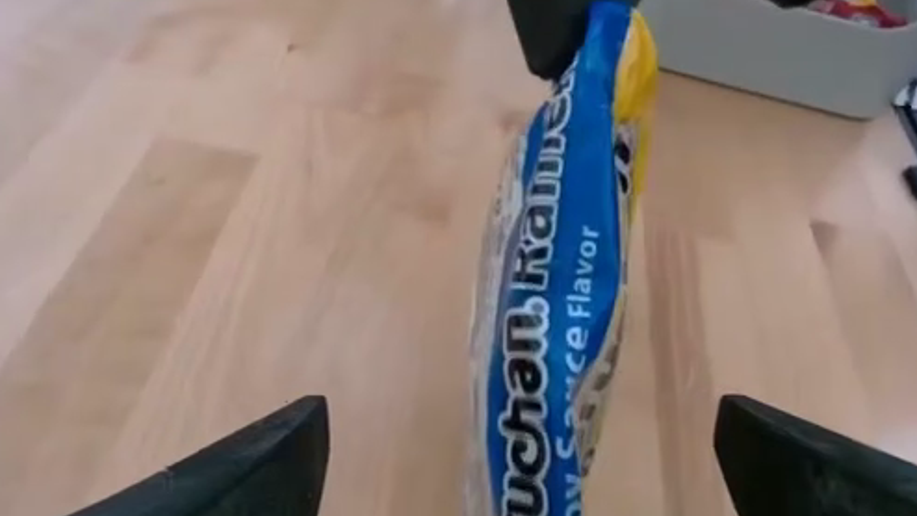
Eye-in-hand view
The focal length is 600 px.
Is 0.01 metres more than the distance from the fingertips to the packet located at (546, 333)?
no
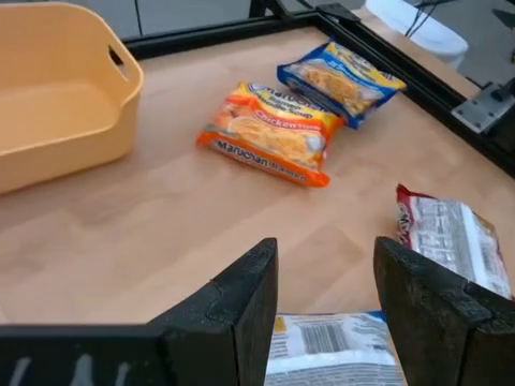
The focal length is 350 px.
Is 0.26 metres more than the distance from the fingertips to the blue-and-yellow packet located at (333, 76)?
no
